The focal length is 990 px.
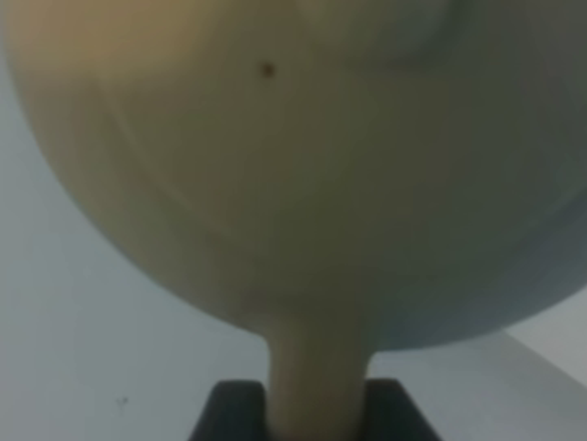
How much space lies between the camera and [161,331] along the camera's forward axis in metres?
0.389

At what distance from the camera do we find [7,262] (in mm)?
378

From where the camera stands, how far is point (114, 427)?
15.05 inches

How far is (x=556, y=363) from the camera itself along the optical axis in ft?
1.359

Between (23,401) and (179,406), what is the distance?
0.191 ft

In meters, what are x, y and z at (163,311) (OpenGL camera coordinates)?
(-0.051, -0.035, -0.390)

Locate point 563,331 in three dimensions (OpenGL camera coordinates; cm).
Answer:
(10.3, -4.2, -38.5)

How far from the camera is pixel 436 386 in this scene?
1.344 ft

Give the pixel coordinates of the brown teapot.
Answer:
(376, 44)

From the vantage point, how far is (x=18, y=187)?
0.381 meters

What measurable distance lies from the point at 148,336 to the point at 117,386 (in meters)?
0.022

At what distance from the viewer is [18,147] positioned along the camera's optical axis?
382 millimetres

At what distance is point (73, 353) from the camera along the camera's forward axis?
1.250 ft
